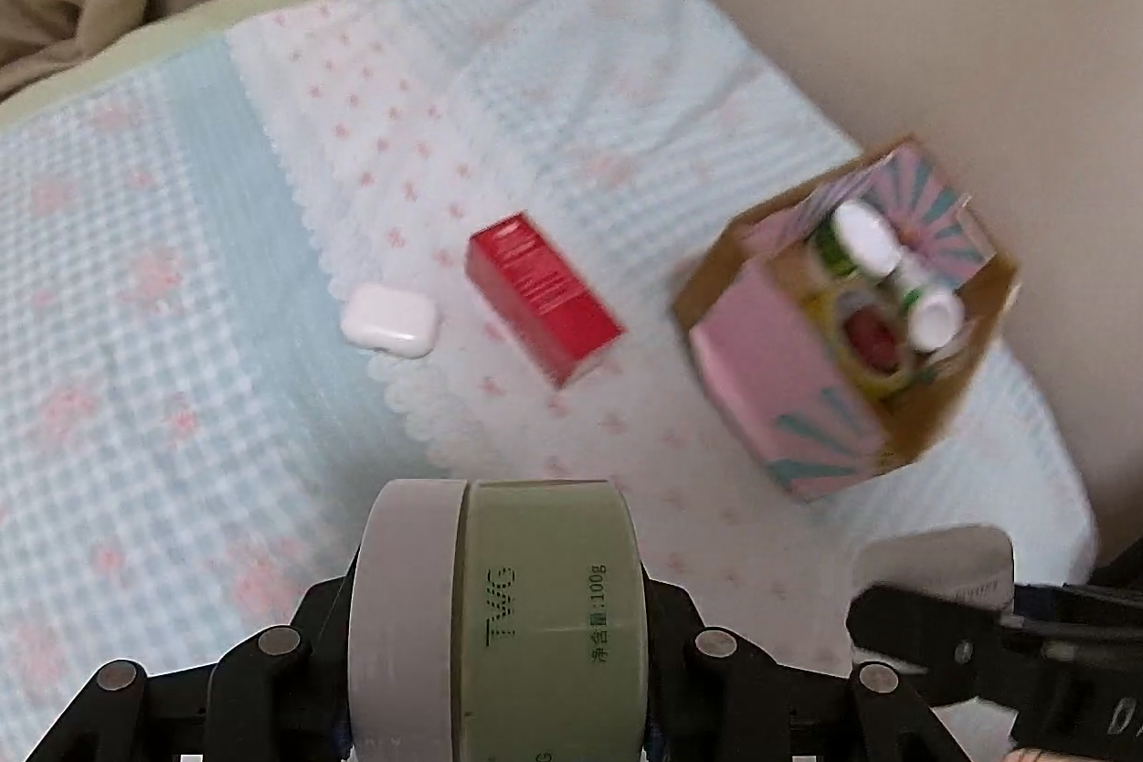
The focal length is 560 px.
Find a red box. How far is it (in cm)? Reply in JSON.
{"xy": [516, 266], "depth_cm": 33.9}
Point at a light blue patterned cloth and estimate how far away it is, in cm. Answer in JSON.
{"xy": [75, 418], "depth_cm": 28.5}
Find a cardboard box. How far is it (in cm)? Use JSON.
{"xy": [770, 374], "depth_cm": 31.1}
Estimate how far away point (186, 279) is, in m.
0.338
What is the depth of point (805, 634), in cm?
30.5
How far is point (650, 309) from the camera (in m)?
0.388
